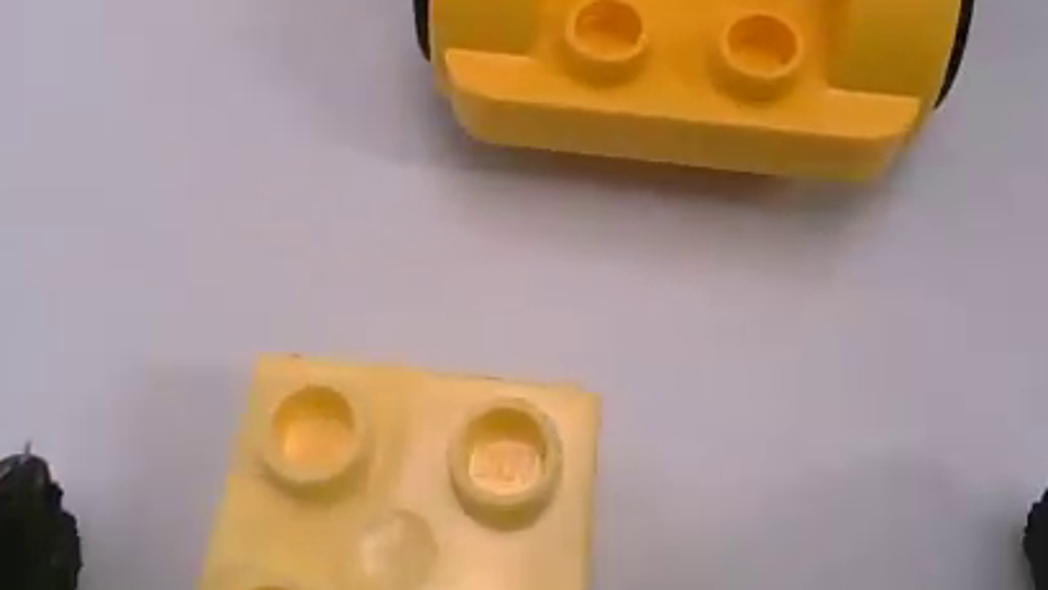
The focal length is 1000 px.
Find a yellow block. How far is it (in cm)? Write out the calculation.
Location: (393, 588)
Edges: (209, 558), (585, 585)
Span in pixels = √((585 − 209)² + (585 − 558)²) = 377 px
Actual span ≈ 3.1 cm
Distance from the camera = focal length × actual span / span in pixels = 1000 × 3.1 / 377 = 8.2 cm
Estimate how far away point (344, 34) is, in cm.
13.7
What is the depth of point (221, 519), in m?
0.084
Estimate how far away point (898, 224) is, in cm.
12.2
